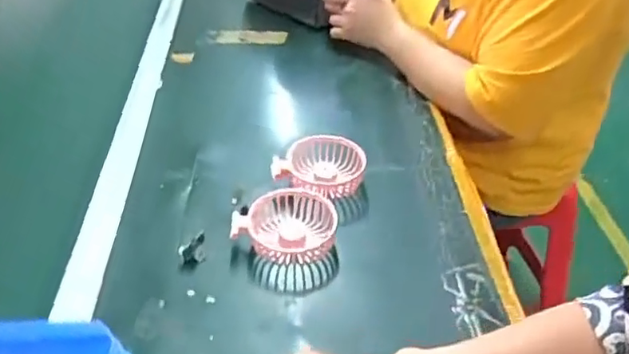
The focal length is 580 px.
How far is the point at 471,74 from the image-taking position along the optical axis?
0.767 metres

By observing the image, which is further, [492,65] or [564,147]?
[564,147]

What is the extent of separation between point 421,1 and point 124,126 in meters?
0.919

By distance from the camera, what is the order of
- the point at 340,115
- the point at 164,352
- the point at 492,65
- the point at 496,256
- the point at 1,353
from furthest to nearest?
the point at 340,115
the point at 492,65
the point at 496,256
the point at 164,352
the point at 1,353

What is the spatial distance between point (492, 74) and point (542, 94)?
76 mm

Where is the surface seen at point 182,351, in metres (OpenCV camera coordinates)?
(-0.115, 0.152, 0.508)

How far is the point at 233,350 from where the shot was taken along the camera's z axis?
1.666 ft

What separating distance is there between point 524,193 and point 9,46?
140.3 centimetres

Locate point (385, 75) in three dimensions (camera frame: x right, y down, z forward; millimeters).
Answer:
(105, -151, 866)

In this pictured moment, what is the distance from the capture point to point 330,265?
59.1 centimetres

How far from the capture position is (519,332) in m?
0.434

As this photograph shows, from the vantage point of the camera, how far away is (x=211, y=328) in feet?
1.699

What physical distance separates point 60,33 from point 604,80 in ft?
4.393

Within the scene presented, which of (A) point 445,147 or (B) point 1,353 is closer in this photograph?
(B) point 1,353

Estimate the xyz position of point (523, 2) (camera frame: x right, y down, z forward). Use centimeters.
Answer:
(25.2, -21.1, 70.6)

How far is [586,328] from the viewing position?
0.417 meters

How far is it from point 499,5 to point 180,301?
52.7cm

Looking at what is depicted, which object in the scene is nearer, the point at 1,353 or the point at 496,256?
the point at 1,353

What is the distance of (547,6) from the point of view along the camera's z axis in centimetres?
69.2

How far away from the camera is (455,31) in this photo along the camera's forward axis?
2.712 ft

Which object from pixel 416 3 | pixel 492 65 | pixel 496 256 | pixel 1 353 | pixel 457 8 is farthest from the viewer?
pixel 416 3

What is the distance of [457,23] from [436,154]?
0.209 m

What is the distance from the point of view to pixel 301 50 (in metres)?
0.948
